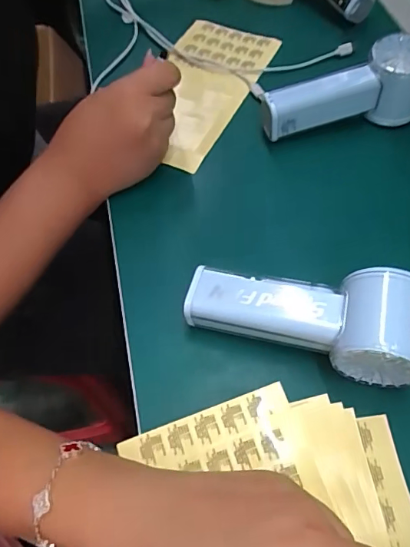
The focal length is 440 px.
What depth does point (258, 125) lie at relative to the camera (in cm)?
42.0

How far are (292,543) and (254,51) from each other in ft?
1.529

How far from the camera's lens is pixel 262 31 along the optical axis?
51.2 centimetres

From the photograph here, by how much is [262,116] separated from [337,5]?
0.612 feet

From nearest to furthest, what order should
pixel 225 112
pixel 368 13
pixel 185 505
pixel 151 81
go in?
pixel 185 505, pixel 151 81, pixel 225 112, pixel 368 13

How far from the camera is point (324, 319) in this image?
0.267 m

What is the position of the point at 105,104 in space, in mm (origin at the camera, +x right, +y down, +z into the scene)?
(-73, -124, 337)

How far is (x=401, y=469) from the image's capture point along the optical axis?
0.821ft

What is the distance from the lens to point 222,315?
284 millimetres

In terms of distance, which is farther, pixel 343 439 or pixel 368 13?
pixel 368 13

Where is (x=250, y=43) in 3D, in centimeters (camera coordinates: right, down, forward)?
(5.1, -25.1, 48.8)

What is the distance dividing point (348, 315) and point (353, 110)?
8.89 inches

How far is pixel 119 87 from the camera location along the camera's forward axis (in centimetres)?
33.6

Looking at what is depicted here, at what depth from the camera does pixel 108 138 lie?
334 millimetres

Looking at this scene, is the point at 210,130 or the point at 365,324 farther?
the point at 210,130

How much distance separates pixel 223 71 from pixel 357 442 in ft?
1.253

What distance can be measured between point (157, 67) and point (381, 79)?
19.0 cm

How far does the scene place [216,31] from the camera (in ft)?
1.642

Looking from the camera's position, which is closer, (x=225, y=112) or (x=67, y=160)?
(x=67, y=160)

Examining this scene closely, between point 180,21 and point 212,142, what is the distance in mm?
275

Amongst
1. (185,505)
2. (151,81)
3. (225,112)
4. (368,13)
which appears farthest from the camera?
(368,13)

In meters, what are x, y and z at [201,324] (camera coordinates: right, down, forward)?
(-0.002, 0.034, 0.292)

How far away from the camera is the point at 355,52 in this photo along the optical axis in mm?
483
